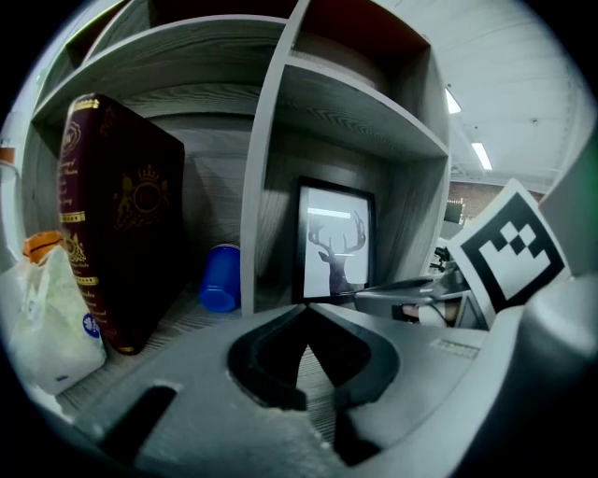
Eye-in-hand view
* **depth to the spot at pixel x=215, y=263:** 17.5 cm
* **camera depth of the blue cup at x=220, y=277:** 15.8 cm
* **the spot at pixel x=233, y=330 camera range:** 6.2 cm
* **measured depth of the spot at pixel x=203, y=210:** 19.6 cm
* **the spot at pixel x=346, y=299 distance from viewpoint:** 21.9 cm
